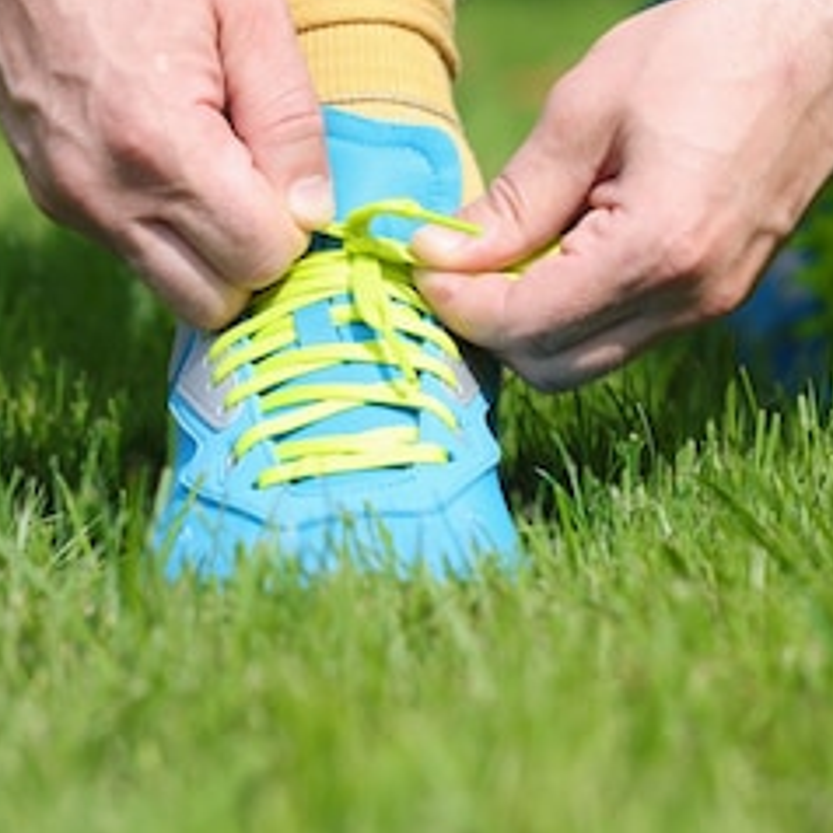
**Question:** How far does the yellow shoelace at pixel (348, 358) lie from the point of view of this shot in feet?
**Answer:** approx. 4 feet

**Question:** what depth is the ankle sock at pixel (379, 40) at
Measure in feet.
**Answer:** approx. 4 feet

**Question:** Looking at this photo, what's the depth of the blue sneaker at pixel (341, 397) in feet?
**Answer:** approx. 4 feet

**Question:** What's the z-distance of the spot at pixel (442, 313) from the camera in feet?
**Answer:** approx. 4 feet

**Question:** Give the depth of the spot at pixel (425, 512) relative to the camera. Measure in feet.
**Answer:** approx. 4 feet

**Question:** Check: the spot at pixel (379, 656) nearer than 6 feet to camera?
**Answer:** yep

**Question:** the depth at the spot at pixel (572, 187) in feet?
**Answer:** approx. 4 feet

